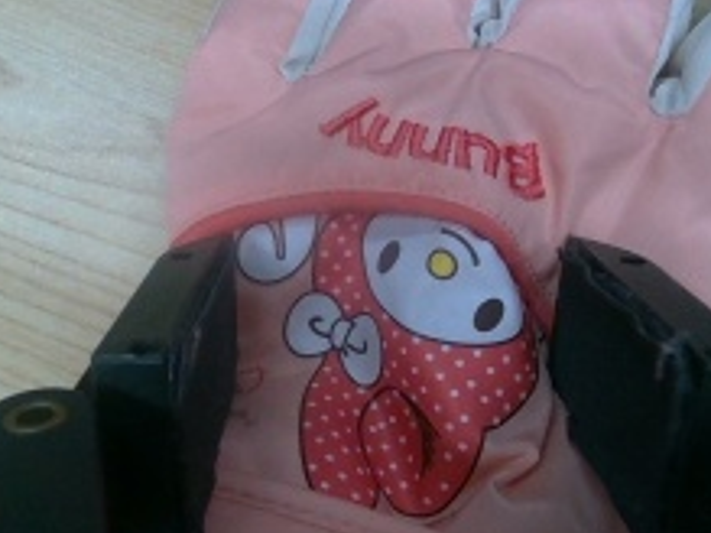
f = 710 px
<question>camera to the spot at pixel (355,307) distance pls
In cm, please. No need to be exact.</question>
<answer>about 10 centimetres</answer>
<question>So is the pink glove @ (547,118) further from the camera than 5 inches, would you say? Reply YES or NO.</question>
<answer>NO</answer>
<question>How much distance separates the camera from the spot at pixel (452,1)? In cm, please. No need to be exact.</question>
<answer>about 12 centimetres</answer>
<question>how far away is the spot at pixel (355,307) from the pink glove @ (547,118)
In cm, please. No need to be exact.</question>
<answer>about 4 centimetres</answer>
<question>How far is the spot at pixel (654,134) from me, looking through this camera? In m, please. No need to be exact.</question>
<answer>about 0.11 metres</answer>
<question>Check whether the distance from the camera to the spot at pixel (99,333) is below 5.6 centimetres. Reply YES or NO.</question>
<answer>NO</answer>
